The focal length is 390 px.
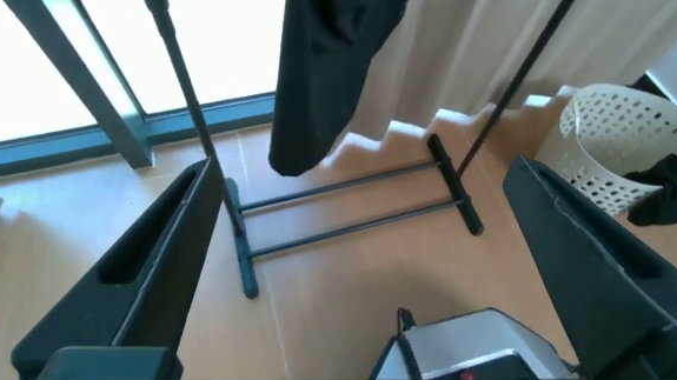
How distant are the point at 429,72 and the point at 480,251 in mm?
586

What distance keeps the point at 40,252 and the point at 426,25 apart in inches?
50.83

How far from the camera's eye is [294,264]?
1157 millimetres

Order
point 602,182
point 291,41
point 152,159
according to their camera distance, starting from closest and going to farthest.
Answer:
point 291,41
point 602,182
point 152,159

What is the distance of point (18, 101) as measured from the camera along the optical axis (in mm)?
1089

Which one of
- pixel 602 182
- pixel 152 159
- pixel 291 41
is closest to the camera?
pixel 291 41

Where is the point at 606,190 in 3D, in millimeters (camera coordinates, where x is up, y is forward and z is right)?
(0, 1060, 746)

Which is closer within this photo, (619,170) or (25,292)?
(25,292)

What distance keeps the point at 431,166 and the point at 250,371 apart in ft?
2.833

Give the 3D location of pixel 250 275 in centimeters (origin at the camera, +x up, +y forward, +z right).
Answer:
(-24.3, 109.2, -25.1)

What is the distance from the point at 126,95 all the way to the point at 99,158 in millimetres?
266

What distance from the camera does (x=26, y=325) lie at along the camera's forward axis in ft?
3.361

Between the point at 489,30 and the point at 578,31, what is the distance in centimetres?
31.8

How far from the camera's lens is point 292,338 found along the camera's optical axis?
1048 millimetres

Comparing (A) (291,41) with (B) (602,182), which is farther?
(B) (602,182)

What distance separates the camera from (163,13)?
51.8cm

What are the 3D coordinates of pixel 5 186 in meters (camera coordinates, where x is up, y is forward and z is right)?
(0.011, 1.215, -1.067)

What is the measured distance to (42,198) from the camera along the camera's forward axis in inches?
47.48

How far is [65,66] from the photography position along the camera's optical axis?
0.887 m

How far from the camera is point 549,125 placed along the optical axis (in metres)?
1.507

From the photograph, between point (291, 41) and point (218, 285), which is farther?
point (218, 285)

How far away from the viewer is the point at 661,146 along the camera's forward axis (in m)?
1.202

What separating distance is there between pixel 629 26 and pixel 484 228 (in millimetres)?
836
